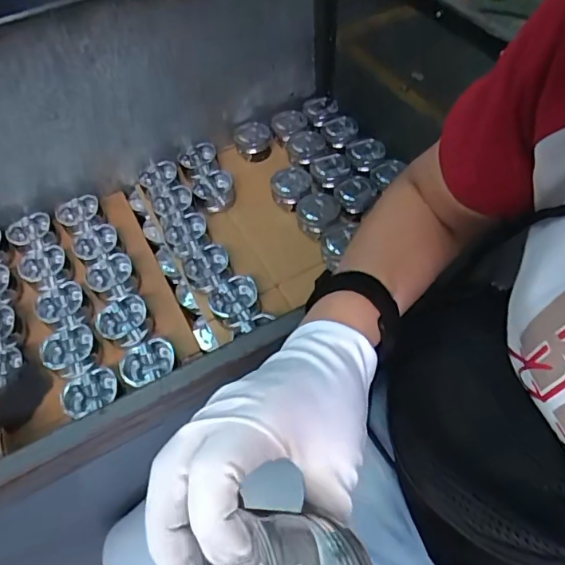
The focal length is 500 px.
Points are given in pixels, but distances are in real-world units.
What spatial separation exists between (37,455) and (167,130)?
2.649ft

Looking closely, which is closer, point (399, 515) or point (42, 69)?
point (399, 515)

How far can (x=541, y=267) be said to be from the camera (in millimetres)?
264

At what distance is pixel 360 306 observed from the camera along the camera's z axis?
1.097 feet

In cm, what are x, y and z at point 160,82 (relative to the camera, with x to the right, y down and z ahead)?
(-23.6, -38.8, 94.5)

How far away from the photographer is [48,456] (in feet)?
1.245

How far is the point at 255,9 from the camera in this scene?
928mm

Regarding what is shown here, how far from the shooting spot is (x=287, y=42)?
1.008 m

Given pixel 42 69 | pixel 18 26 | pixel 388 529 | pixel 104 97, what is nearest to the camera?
pixel 388 529

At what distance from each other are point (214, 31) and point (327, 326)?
81.6 cm

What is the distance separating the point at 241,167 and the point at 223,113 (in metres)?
0.124

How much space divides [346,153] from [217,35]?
34.7 cm

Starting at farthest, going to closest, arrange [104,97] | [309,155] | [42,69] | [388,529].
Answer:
[309,155] → [104,97] → [42,69] → [388,529]

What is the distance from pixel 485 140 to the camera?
29.9cm

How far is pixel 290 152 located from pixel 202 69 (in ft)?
0.802

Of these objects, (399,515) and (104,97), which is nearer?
(399,515)

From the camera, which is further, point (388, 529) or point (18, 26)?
point (18, 26)

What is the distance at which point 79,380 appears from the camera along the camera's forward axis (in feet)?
2.604

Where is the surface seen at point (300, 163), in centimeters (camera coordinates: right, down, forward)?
(3.8, -25.4, 105.3)

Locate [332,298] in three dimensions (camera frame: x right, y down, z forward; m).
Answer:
(0.034, 0.010, 0.339)

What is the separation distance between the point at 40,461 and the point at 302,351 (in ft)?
0.743

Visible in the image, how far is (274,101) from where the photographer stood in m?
1.098

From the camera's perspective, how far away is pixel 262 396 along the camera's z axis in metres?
0.247
